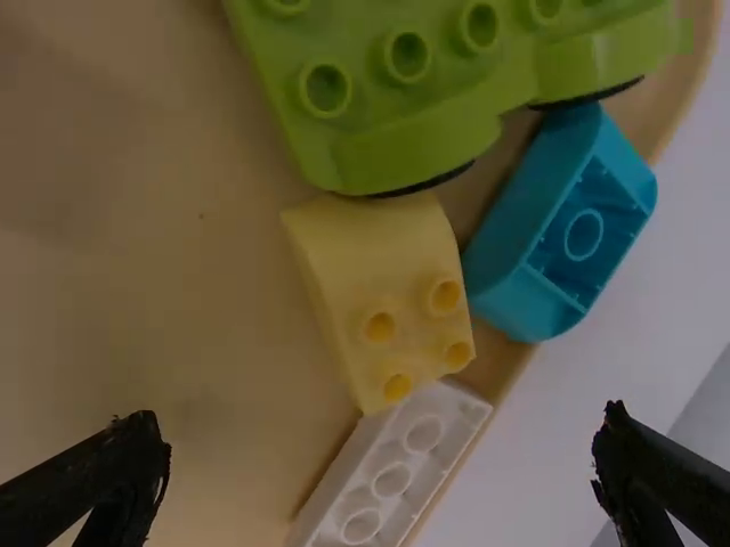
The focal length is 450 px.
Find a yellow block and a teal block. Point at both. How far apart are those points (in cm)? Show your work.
Yellow block: at (343, 268), depth ~ 9.1 cm
Teal block: at (525, 228), depth ~ 10.6 cm
Gap across the image ~ 4.3 cm
Depth gap = 10.6 - 9.1 = 1.5 cm
Total distance = sqrt(gap across the image**2 + depth gap**2) = sqrt(4.3**2 + 1.5**2) = 4.6 cm
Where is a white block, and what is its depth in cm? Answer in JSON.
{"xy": [388, 457], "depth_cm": 12.2}
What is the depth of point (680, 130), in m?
0.150
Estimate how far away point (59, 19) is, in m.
0.075
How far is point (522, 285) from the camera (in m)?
0.108
